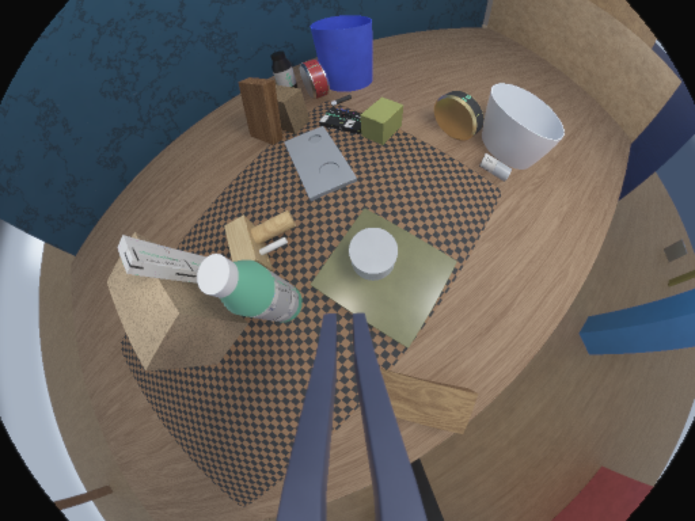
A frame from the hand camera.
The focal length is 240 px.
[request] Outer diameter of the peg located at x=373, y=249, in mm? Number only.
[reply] 54
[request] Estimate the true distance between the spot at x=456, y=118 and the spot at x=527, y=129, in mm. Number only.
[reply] 117
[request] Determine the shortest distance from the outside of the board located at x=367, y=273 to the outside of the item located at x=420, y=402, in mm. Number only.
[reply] 32
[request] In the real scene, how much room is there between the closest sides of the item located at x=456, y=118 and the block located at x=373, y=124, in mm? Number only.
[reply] 56
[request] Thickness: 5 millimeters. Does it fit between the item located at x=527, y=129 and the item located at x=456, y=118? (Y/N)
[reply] Y
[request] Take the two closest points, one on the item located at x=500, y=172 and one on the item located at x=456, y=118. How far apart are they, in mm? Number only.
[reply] 35
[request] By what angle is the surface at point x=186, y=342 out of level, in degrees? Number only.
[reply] 90
